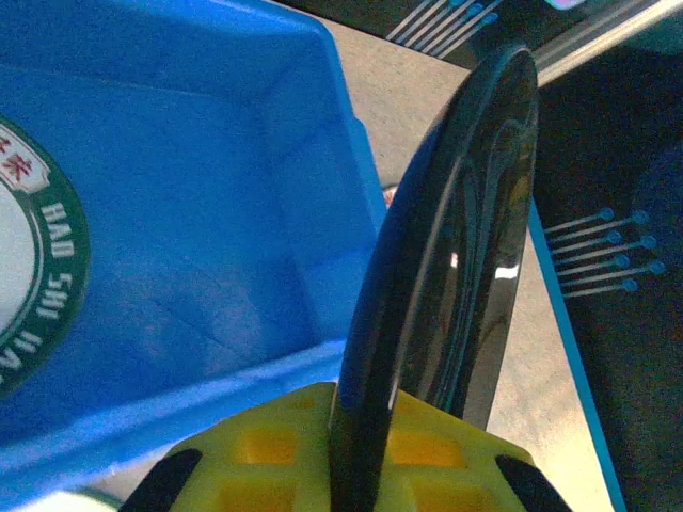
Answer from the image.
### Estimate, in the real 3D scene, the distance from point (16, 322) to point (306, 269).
19cm.

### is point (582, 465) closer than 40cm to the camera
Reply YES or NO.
NO.

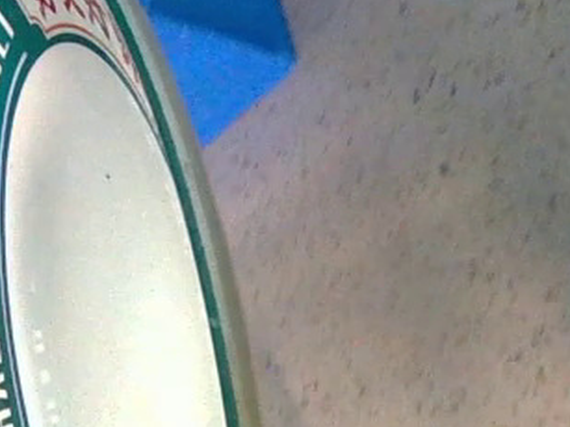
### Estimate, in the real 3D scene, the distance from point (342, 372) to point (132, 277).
16cm.

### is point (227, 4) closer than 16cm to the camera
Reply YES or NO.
NO.

